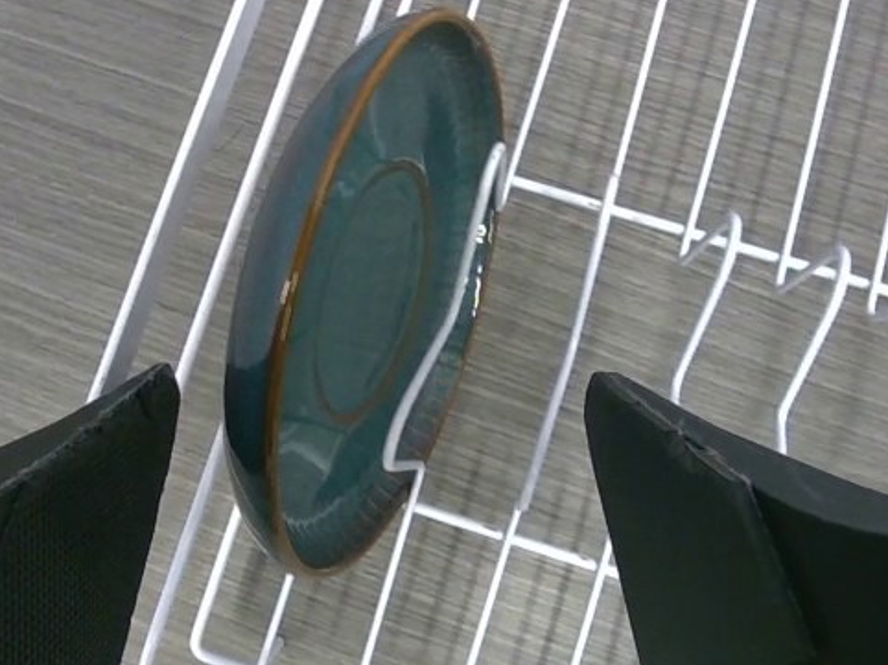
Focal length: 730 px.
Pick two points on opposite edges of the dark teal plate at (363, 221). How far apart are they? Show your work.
Real span ~ 11.0 cm
Opposite edges: (277, 557), (422, 13)
Apparent span = sqrt((422 - 277)**2 + (557 - 13)**2) = 563 px
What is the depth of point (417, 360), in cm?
20.9
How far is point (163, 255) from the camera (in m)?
0.25
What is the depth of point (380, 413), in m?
0.20
